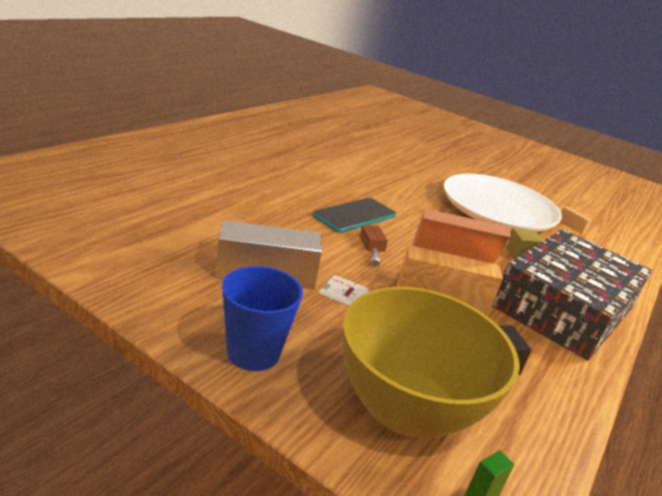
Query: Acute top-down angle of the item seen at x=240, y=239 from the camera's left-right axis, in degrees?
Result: 3 degrees
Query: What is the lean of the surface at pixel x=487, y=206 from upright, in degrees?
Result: 90 degrees
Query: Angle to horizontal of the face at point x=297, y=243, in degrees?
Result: 2 degrees
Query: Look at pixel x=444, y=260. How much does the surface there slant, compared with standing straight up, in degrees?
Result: 88 degrees
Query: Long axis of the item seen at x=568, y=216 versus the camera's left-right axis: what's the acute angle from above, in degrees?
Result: 57 degrees
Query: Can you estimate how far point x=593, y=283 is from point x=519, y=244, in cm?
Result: 17.8 cm
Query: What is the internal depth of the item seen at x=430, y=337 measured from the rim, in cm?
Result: 8.5 cm
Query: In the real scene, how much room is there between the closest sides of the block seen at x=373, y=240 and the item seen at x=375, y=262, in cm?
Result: 1.1 cm
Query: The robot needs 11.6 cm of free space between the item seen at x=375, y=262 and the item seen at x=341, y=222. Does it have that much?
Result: no
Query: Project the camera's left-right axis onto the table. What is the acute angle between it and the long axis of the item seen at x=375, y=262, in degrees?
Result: 87 degrees
